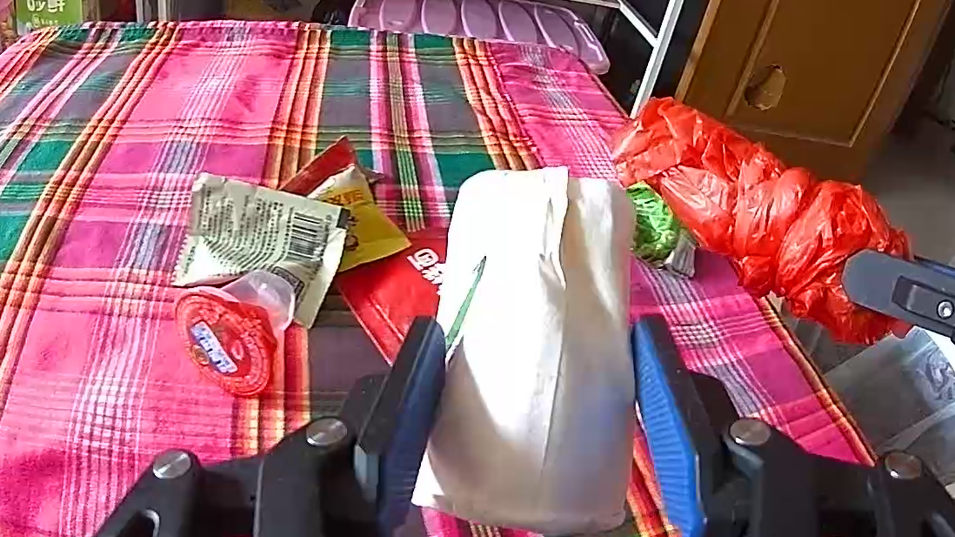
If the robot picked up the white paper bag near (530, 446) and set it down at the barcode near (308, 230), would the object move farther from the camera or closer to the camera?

farther

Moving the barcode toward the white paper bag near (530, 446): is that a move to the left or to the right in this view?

right

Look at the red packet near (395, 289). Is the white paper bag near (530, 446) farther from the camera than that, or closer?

closer

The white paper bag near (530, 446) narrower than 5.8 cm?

yes

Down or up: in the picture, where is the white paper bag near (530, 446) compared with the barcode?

down

